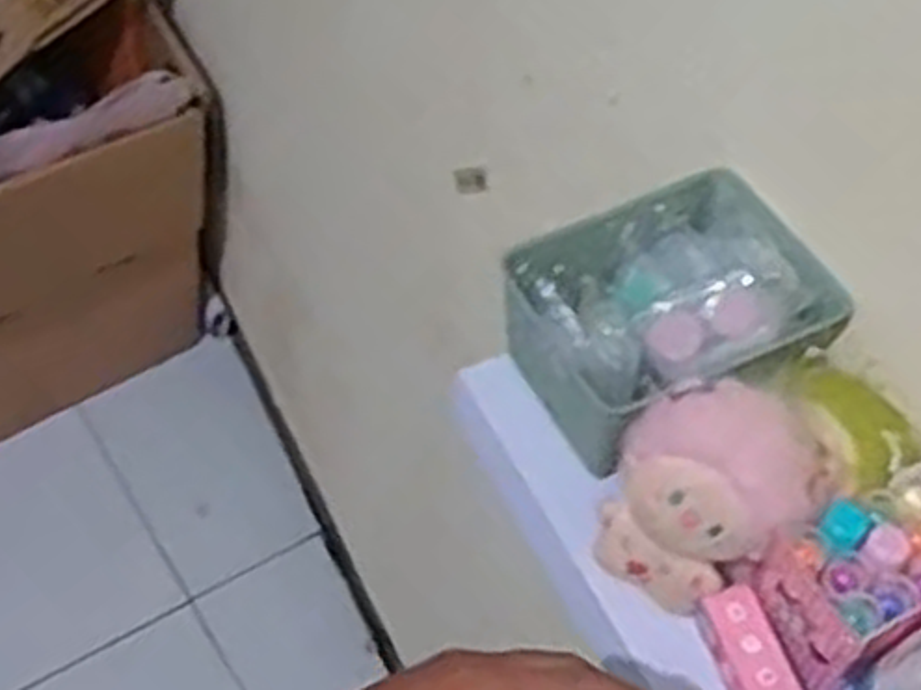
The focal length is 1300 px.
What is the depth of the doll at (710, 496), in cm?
59.1
